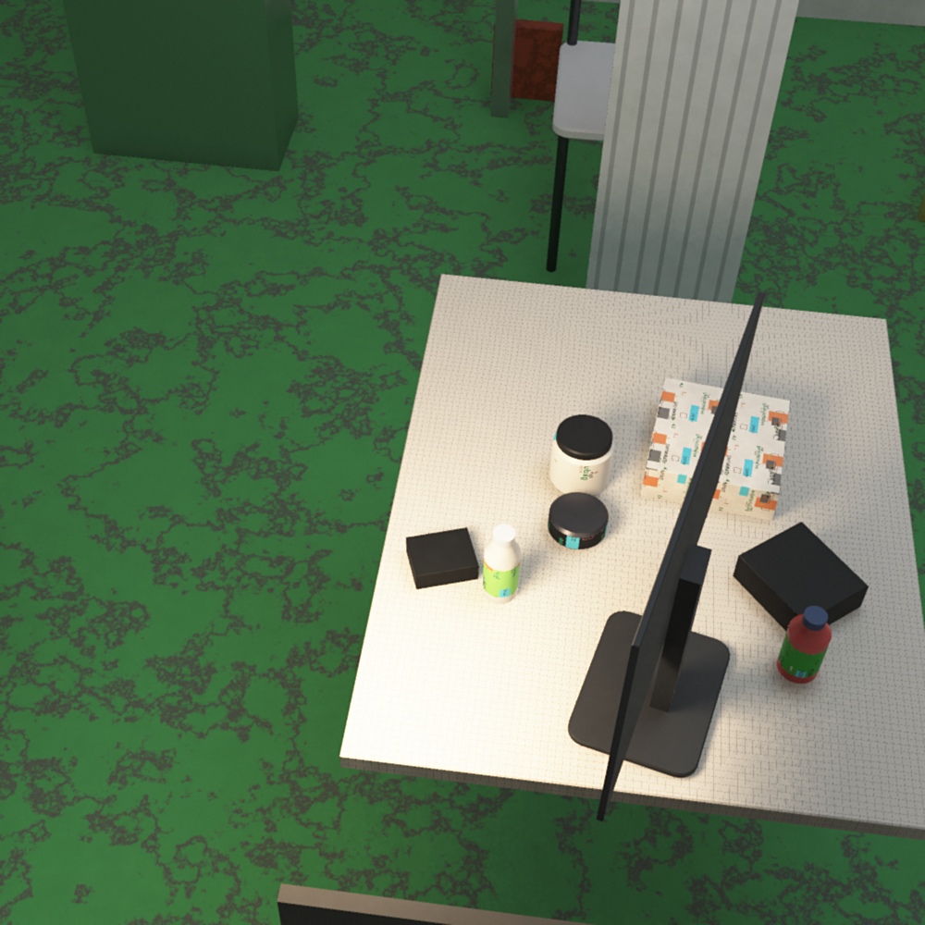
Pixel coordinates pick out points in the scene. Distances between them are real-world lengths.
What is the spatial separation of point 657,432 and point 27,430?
1.83 meters

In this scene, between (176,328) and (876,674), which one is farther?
(176,328)

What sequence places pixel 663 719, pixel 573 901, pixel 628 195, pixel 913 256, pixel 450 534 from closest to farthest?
pixel 663 719, pixel 450 534, pixel 573 901, pixel 628 195, pixel 913 256

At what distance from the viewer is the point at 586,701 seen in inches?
69.99

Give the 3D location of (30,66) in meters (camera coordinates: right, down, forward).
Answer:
(-1.364, -1.250, 4.359)

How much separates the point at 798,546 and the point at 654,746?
373 mm

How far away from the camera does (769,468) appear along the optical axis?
6.537 ft

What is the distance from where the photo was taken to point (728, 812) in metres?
1.71

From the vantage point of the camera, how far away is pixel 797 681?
1813 mm

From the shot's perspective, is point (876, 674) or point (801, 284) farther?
point (801, 284)

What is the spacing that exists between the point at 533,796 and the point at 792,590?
1.00 meters

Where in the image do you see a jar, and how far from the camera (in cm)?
[582, 454], 195.7 cm

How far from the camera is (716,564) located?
1948 millimetres

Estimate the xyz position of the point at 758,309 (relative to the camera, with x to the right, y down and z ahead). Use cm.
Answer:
(34.4, -17.8, 160.8)

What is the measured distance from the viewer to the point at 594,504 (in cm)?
197.1

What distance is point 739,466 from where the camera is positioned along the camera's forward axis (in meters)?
1.99

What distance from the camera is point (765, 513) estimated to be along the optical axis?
1997 mm

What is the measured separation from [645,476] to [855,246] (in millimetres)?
2127

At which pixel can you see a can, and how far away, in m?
[577,520], 1.950 m
